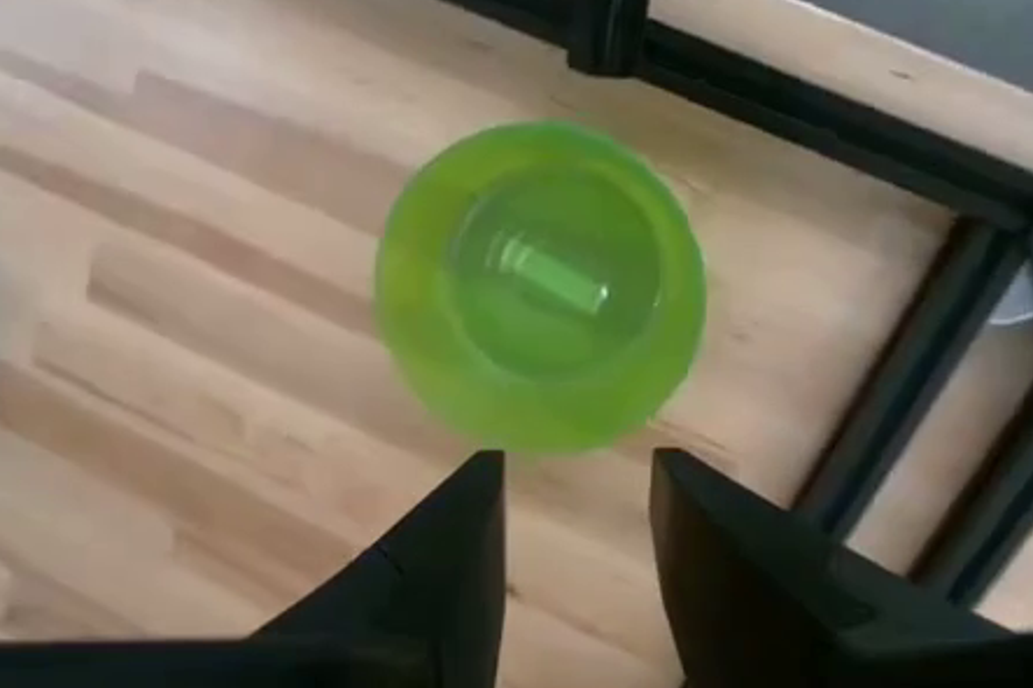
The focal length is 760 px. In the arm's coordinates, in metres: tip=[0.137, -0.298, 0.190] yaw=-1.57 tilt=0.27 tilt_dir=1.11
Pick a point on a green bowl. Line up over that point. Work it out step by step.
Green bowl: at (539, 313)
Spot straight below the gripper: (667, 278)
Offset right in the picture ≈ -0.052 m
Offset up in the picture ≈ -0.017 m
Picture right, in the arm's axes = (cos(yaw), sin(yaw)) = (cos(-1.57), sin(-1.57)) = (0.001, -1.000)
Picture up, in the arm's axes = (-sin(yaw), cos(yaw)) = (1.000, 0.001)
Move = offset right * picture right + offset up * picture up = -0.052 * (0.001, -1.000) + (-0.017) * (1.000, 0.001) = (-0.017, 0.052) m
New position = tip + move = (0.137, -0.298) + (-0.017, 0.052) = (0.120, -0.246) m
Length of the move = sqrt((-0.017)^2 + 0.052^2) = 0.055 m
Lined up before moving (within 0.02 m)? 0.055 >= 0.02, so no
